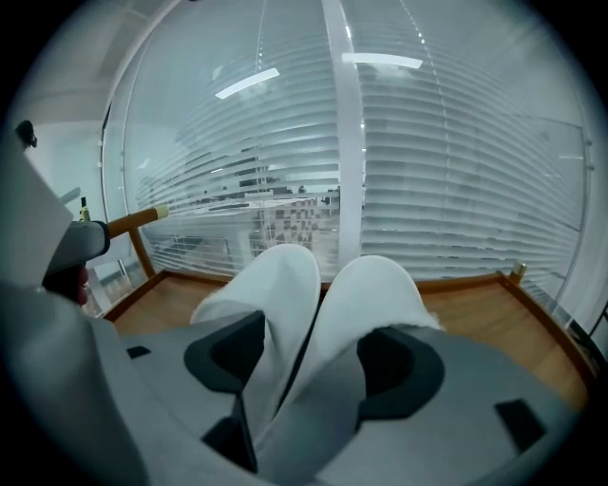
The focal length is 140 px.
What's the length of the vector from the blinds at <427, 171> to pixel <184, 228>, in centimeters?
59.8 centimeters
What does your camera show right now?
A pair of white slippers sits on a brown wooden surface in front of glass panels with white blinds, with parts of a grey and black gripper in the foreground.
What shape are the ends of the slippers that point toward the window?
Rounded
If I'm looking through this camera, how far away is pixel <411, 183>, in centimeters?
18.9 centimeters
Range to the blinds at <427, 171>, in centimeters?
17.5 centimeters
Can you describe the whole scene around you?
Grey and black gripper parts fill the bottom of the view, right by two white slippers placed side by side on a wooden surface with a raised edge. Behind them are glass panels covered by white slatted blinds, with bright strips of light reflected in the glass. Part of another room can be glimpsed between the slats.
